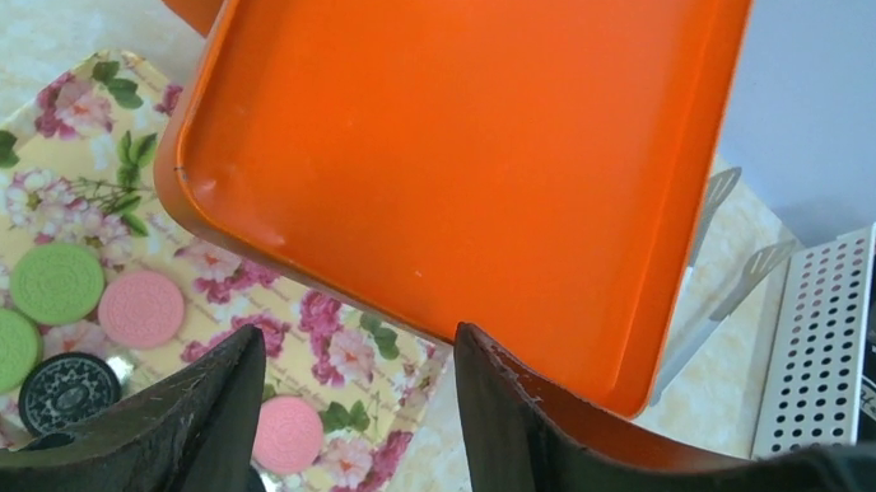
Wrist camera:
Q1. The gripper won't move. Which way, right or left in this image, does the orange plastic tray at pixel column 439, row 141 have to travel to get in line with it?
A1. left

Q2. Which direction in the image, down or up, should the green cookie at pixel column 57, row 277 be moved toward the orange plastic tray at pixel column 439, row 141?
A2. up

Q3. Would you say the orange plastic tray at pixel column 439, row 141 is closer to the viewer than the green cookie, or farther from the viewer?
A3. closer

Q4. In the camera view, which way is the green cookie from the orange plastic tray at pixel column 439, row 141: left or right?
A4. left

